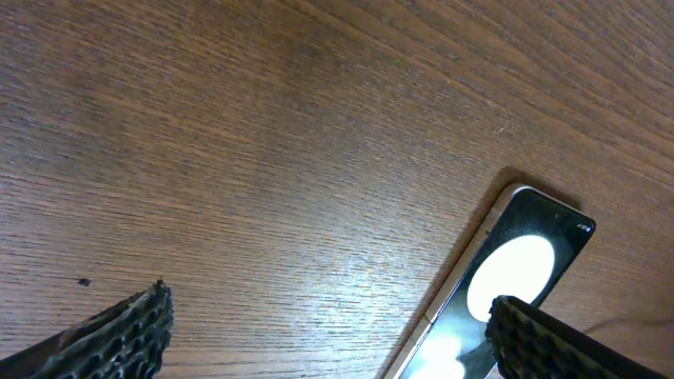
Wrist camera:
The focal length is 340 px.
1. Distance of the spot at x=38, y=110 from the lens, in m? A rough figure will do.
0.10 metres
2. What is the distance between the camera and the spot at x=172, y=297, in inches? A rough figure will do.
5 inches
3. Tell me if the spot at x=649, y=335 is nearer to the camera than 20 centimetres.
no
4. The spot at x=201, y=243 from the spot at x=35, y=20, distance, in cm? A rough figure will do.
8 centimetres
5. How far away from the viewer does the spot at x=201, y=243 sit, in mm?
130 millimetres
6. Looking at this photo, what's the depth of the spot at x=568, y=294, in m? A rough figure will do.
0.22 metres
